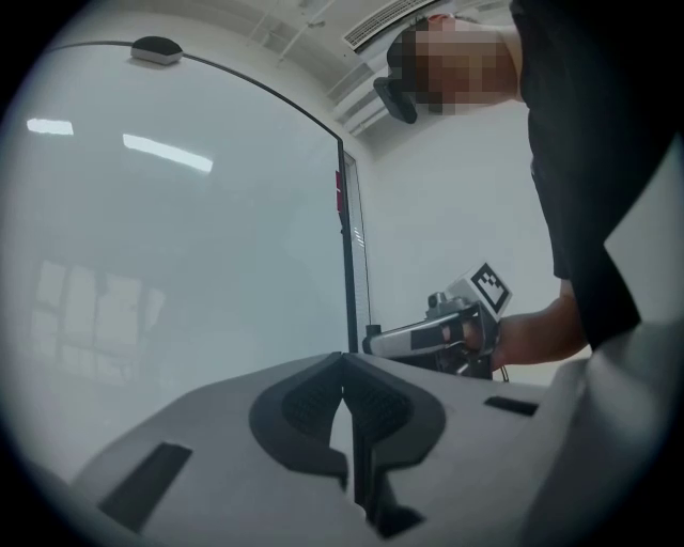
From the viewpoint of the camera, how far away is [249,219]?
0.184 meters

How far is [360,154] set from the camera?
117.1cm

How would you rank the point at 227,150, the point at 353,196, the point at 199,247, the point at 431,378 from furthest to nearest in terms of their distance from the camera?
the point at 353,196
the point at 227,150
the point at 199,247
the point at 431,378

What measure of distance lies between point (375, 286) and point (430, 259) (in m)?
0.356

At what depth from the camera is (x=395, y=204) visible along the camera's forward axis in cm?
108.2

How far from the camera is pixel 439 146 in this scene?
892 millimetres

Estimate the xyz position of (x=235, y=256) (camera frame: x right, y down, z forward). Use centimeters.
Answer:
(-12.1, -1.9, 16.4)

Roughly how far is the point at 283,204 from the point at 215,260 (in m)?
0.127

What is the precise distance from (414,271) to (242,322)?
92.0cm

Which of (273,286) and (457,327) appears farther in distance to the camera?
(273,286)

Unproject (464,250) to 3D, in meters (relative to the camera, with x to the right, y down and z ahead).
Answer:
(0.646, -0.120, 0.730)

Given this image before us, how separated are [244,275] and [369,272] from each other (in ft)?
2.417

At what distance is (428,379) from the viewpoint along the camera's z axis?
0.060 meters

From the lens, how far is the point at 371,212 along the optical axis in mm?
1028

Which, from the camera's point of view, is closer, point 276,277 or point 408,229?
point 276,277

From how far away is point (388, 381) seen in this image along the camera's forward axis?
6.3 cm

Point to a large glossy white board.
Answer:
[182, 245]

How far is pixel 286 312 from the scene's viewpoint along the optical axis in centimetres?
19.5
